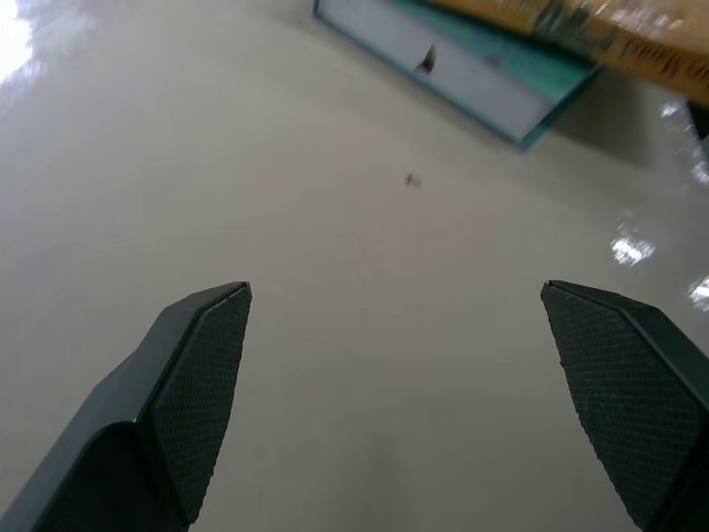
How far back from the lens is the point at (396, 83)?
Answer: 25.1 cm.
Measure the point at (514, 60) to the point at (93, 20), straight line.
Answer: 22.3 cm.
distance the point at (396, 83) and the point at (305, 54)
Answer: 5.4 cm.
